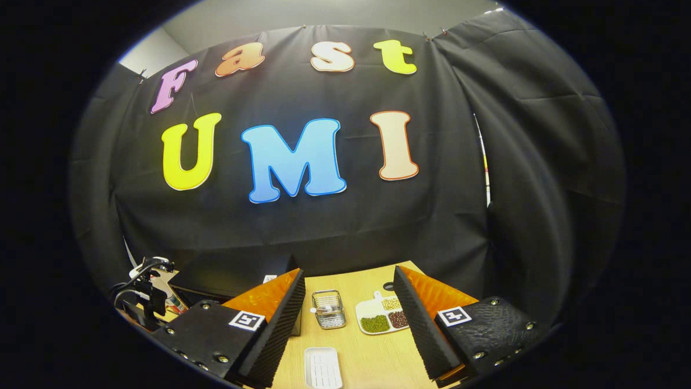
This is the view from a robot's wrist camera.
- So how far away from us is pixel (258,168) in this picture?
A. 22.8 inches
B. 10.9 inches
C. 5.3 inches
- A
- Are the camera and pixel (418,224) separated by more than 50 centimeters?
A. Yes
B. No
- A
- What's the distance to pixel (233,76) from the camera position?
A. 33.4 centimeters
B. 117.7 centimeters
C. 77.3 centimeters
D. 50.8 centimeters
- D
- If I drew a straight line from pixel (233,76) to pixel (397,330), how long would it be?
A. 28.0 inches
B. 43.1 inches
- B
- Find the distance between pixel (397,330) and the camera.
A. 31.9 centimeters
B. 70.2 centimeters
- A
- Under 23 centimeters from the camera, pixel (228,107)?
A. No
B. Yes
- A
